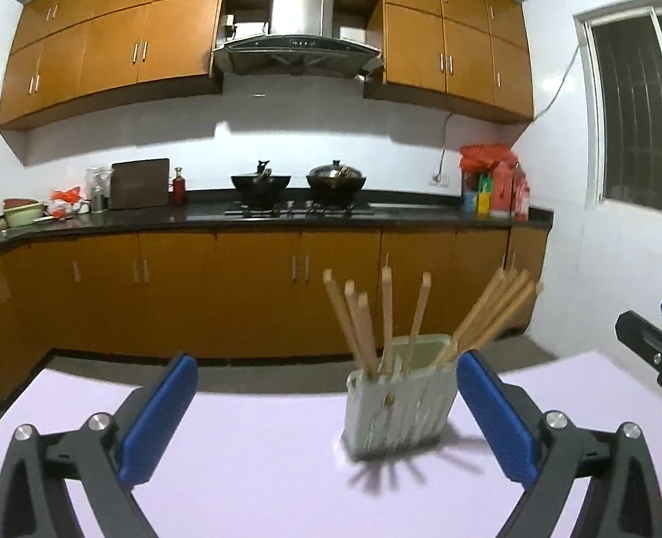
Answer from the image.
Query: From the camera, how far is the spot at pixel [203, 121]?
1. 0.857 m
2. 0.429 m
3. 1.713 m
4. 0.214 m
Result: 3
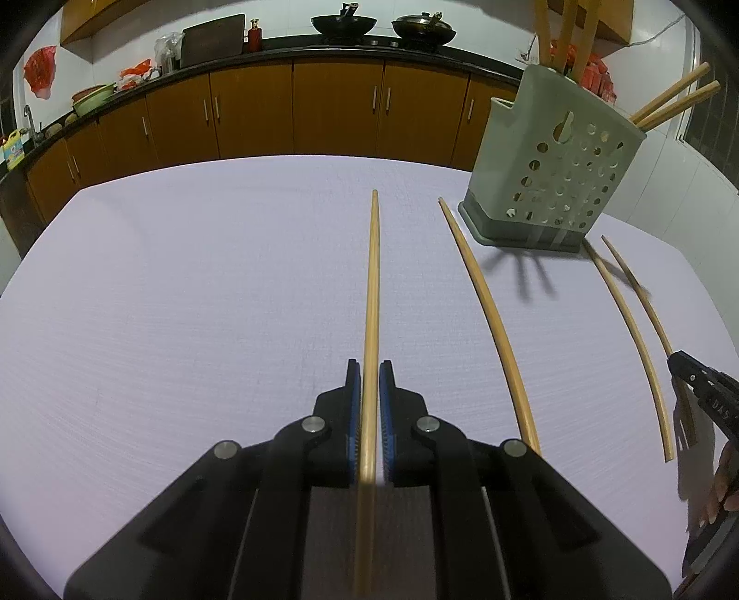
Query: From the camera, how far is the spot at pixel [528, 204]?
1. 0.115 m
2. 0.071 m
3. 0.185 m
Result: 3
